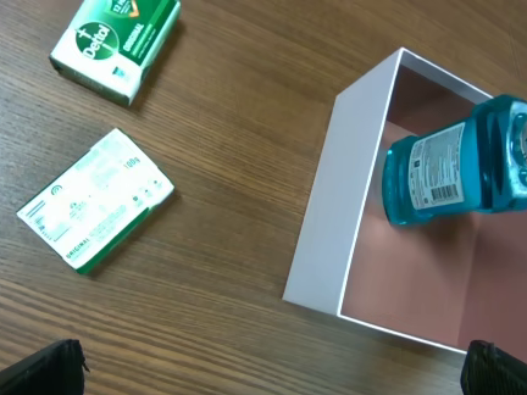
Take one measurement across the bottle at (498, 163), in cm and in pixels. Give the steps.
Physical size ≈ 7.3 cm
Opposite edges: (490, 100), (505, 210)
Size in the image = √((505 - 490)² + (210 - 100)²) = 111 px
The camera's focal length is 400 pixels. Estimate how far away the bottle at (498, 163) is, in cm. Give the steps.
Distance from the camera = focal length × physical size / size in the image = 400 × 7.3 / 111 = 26.3 cm
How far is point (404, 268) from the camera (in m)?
0.366
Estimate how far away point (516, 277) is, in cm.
34.3
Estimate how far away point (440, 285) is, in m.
0.379
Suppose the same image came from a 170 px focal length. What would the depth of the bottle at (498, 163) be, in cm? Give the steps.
Distance from the camera = focal length × physical size / size in the image = 170 × 7.3 / 111 = 11.2 cm
